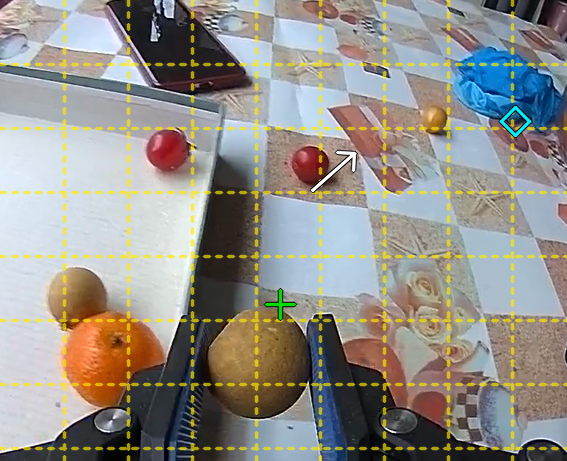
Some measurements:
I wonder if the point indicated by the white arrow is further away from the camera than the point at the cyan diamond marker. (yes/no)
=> No
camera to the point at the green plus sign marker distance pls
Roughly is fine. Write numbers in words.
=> Twenty-two centimetres
